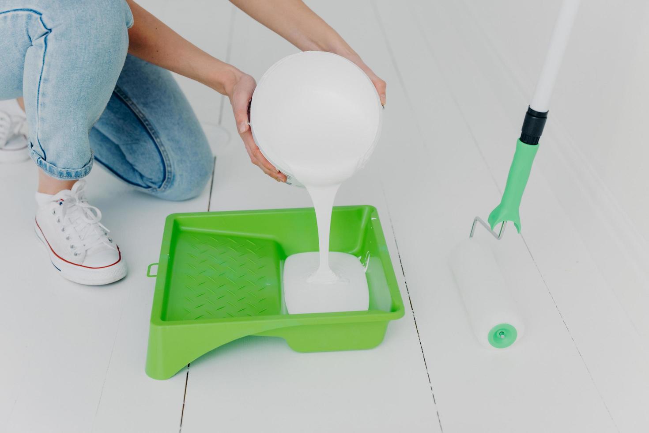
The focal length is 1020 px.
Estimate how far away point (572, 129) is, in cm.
171.4
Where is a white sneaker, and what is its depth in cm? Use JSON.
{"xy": [77, 237], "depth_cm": 152.6}
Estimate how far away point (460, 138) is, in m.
1.901
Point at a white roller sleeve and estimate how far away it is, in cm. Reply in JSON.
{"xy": [483, 290], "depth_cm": 143.8}
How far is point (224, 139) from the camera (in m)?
1.884
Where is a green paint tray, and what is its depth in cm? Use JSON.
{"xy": [248, 283], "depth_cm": 148.3}
